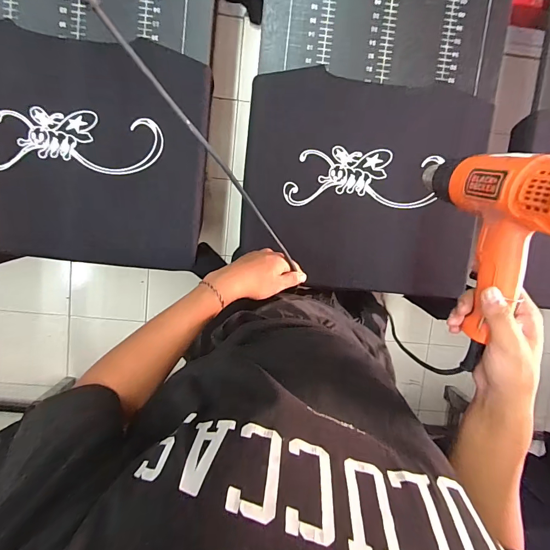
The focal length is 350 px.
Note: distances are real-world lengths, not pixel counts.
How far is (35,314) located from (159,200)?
1385 millimetres

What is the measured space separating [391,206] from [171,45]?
1.448 feet

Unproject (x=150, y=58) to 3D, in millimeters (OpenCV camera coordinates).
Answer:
(-197, -342, 548)

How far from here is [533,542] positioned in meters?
0.960

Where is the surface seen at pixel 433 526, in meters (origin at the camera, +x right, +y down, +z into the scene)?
(0.112, 0.178, 0.247)

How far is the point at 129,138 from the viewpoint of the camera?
1.858 ft

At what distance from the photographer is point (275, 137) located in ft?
1.856

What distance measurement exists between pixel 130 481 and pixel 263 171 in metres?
0.465

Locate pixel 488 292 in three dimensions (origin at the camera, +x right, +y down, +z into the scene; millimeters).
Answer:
(204, 17, 333)

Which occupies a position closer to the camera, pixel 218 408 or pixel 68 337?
pixel 218 408

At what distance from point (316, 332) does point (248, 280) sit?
0.375 feet

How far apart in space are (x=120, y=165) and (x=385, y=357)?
0.555 meters

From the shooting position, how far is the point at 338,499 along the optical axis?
0.780ft

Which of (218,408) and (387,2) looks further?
(387,2)

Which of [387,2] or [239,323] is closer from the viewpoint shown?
[239,323]

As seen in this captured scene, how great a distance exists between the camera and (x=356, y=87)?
570 mm

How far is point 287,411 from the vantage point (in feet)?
0.982

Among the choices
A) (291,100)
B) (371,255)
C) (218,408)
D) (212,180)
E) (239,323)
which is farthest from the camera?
(212,180)

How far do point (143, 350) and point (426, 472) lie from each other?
0.310 metres

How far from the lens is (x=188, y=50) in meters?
0.551

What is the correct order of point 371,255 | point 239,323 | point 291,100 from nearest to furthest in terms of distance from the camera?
point 239,323 < point 291,100 < point 371,255

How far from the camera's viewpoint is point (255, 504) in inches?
8.51

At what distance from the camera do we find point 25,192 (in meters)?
0.564
